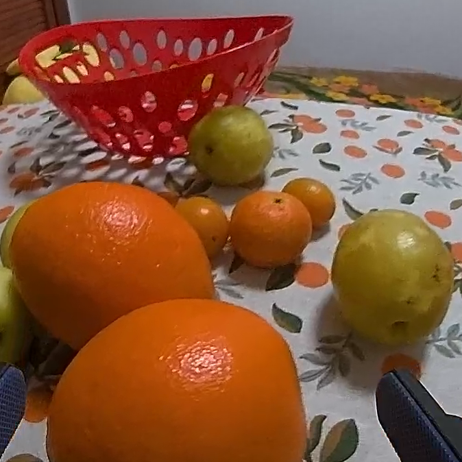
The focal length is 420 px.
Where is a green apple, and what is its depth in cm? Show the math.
Pixel: (229, 142)
Edge pixels: (199, 171), (264, 121)
Size in the image = sqrt((264 - 199)**2 + (171 - 121)**2) = 82 px
True size ~ 5.8 cm
Depth = focal length * true size / size in the image = 420 * 5.8 / 82 = 29.7 cm
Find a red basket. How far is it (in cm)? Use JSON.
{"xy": [134, 83], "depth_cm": 26.0}
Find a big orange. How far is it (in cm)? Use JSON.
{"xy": [176, 420], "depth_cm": 9.6}
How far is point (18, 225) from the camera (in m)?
0.169
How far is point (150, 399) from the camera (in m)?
0.099
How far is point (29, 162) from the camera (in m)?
0.379
